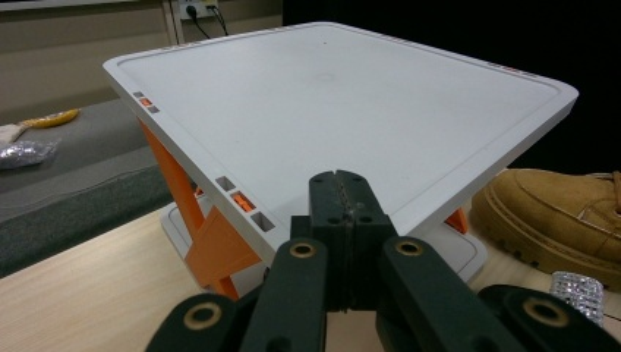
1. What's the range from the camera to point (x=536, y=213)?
11.5 in
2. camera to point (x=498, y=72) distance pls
9.3 in
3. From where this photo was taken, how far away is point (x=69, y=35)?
43.9 in
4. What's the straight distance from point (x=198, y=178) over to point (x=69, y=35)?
53.5 in
